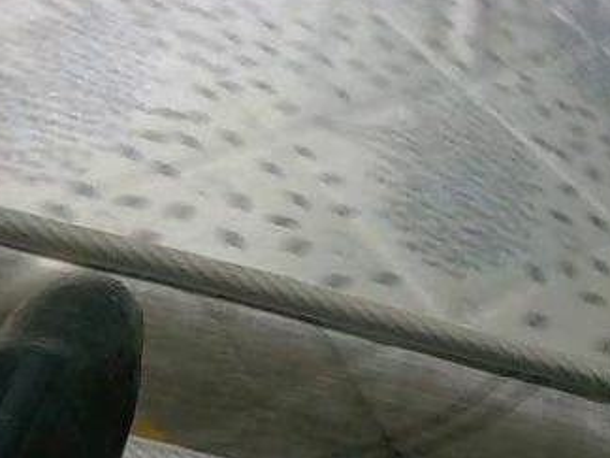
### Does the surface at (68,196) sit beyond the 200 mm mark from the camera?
Yes.

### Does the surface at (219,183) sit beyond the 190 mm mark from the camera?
Yes.

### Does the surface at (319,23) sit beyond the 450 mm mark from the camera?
No.

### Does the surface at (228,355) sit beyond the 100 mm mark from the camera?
Yes.

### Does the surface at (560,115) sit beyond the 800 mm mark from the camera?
No.

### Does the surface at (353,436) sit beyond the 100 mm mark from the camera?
Yes.

